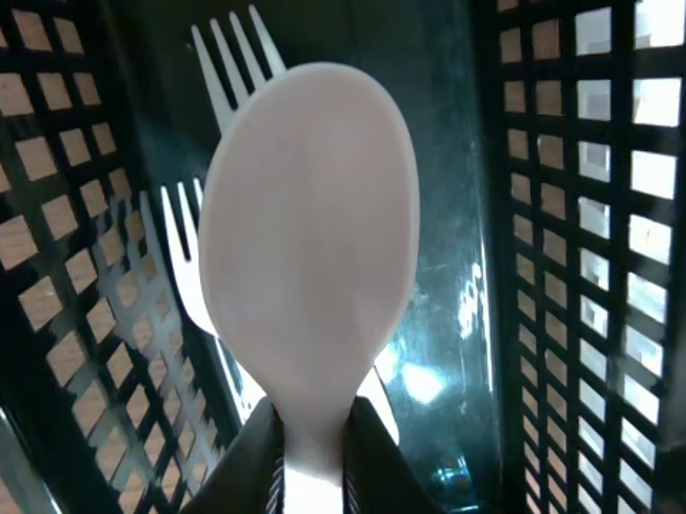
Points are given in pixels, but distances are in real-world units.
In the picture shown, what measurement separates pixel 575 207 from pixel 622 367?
37 mm

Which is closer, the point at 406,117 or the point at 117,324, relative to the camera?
the point at 117,324

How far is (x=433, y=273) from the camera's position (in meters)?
0.16

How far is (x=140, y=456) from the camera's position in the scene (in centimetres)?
10.7

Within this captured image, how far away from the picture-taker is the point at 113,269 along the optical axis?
0.11m

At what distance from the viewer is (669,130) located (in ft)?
0.26

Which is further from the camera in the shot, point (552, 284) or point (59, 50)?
point (552, 284)

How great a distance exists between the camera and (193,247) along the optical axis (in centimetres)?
14.5

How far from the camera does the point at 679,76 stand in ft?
0.25

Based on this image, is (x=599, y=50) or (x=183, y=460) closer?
(x=599, y=50)

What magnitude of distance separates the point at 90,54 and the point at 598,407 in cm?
15.7

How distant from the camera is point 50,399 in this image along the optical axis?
3.19 inches

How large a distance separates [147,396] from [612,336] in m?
0.11

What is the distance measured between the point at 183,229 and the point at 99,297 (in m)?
0.04

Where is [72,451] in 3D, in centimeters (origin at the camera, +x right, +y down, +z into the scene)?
(-5.2, 3.7, 8.4)

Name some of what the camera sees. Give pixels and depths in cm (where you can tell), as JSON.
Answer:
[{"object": "black basket", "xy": [563, 213], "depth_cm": 11.5}, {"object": "white spoon", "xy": [312, 244]}]

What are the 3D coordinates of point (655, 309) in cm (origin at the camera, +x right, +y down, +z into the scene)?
(6.0, 1.0, 9.3)

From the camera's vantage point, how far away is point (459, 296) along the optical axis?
161 millimetres
